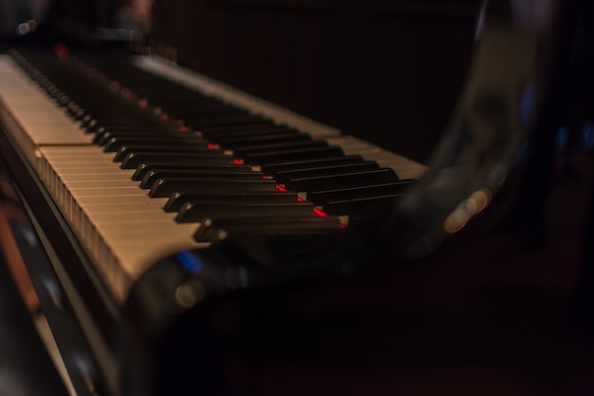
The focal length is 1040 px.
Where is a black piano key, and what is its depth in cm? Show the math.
Position in the image: (264, 228)
Edge pixels: (195, 232), (340, 224)
Span in the image = sqrt((340 - 195)**2 + (232 - 224)**2) = 145 px
True span ~ 8.5 cm
Depth = focal length * true span / span in the image = 1040 * 8.5 / 145 = 61.0 cm
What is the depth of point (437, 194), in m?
0.548
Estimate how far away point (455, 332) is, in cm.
53.2
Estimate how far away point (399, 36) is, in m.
0.820
